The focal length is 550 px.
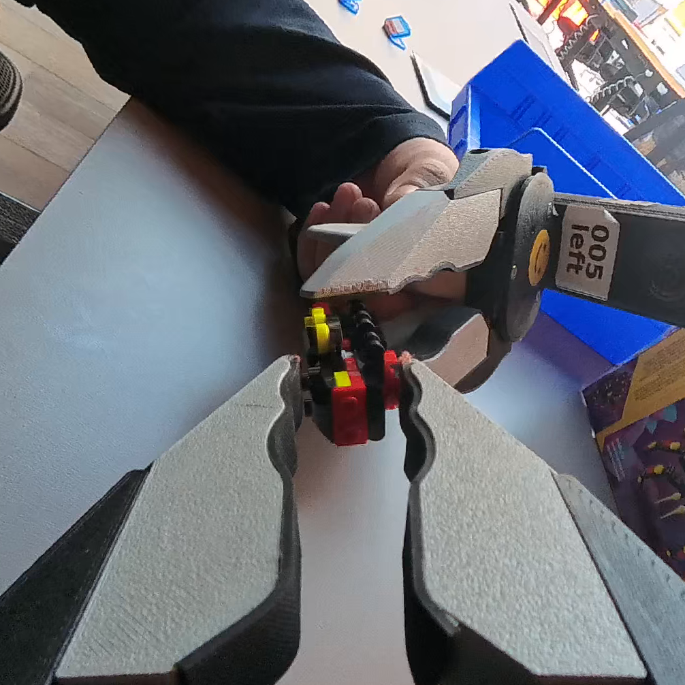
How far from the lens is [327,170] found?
0.31 meters

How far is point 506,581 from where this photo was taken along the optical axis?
7.0 cm

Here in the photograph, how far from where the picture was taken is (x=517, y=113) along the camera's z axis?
56.7cm

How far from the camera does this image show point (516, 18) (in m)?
1.45

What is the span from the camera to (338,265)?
6.47 inches

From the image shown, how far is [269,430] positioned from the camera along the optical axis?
10.3cm

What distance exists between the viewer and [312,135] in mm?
306

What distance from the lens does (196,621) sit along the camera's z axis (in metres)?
0.07

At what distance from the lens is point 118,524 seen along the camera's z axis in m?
0.08
